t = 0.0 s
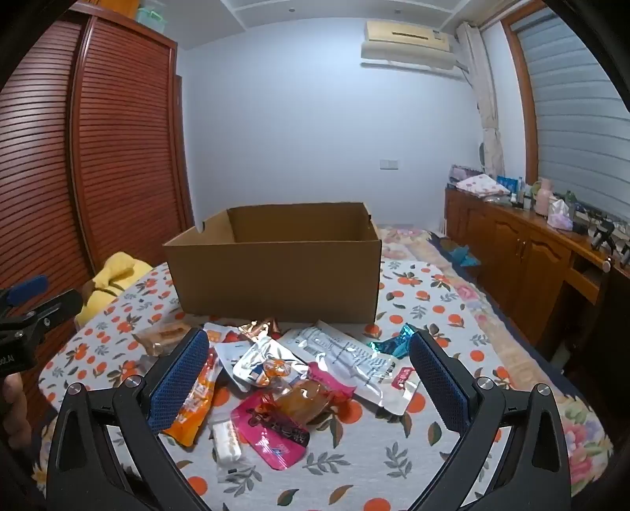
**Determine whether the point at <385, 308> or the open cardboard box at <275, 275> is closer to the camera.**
the open cardboard box at <275, 275>

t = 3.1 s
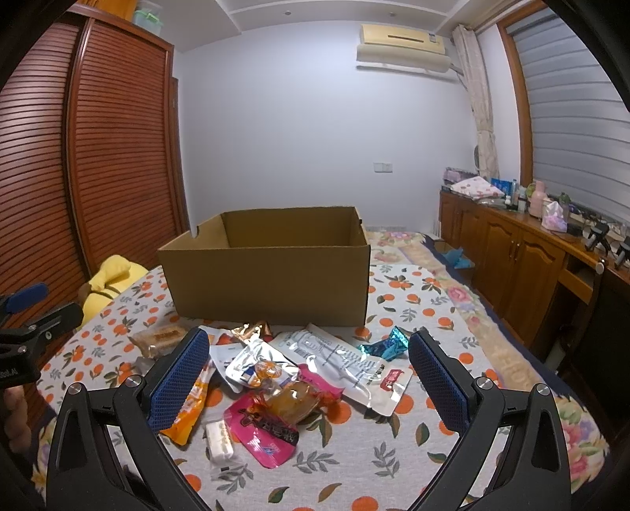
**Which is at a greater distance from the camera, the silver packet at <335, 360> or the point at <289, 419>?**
the silver packet at <335, 360>

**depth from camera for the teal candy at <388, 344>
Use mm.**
~269 millimetres

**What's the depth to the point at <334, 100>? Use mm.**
~1801 millimetres

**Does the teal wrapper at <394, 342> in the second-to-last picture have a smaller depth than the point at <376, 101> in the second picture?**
yes

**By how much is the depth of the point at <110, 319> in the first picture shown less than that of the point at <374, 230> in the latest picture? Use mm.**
1932 millimetres

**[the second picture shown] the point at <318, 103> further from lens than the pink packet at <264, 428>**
yes

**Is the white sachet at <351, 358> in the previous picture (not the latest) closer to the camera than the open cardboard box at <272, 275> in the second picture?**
yes

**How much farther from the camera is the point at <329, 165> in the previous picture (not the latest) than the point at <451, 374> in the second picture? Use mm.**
1976 millimetres

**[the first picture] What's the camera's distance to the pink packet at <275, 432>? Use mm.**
~178 millimetres

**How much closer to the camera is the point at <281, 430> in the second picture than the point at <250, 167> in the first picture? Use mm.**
1908 millimetres

